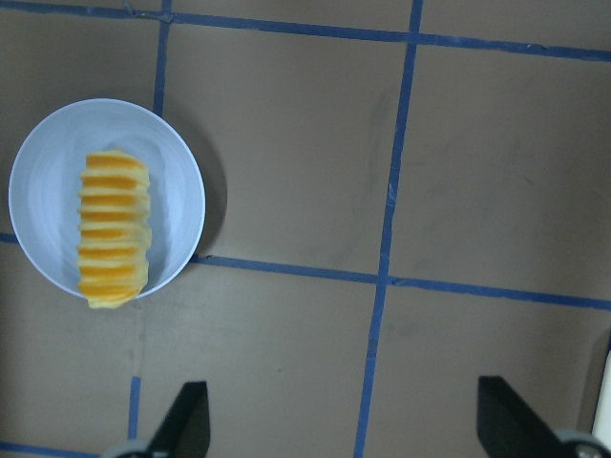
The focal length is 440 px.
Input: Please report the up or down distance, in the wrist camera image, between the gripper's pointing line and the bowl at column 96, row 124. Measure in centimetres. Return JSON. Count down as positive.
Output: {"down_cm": -13.0}
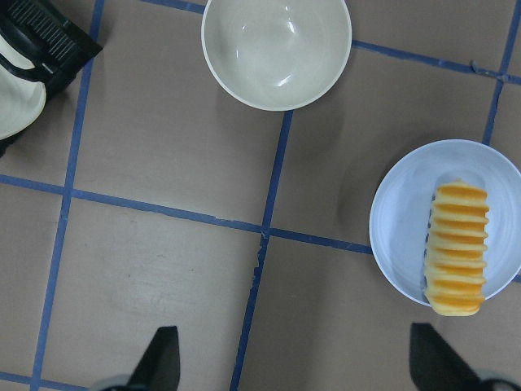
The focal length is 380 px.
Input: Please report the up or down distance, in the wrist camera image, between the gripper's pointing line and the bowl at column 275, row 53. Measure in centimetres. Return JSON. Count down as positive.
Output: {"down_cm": -19.1}
